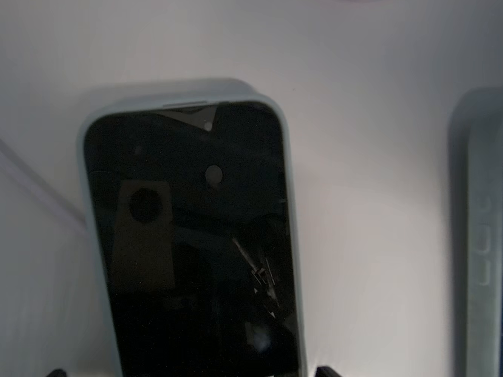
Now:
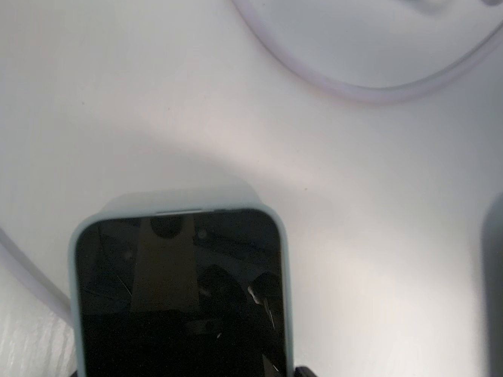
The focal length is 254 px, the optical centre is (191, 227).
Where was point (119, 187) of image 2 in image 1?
[110, 93]
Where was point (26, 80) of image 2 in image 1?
out of view
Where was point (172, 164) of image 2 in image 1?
[161, 69]
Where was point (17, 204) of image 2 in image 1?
[8, 112]
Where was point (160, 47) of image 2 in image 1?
out of view
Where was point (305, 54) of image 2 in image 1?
out of view
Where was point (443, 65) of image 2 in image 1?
out of view
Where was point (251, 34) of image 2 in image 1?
out of view
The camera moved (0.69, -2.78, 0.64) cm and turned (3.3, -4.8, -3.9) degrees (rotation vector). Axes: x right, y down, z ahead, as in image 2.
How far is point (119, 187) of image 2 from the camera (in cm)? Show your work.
Same point in image 1: (110, 93)
Lens distortion: small, but non-square pixels can throw off triangulation
Depth ~ 8.7 cm
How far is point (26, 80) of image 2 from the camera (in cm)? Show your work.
Same point in image 1: out of view, so can't triangulate
Depth ~ 8.3 cm
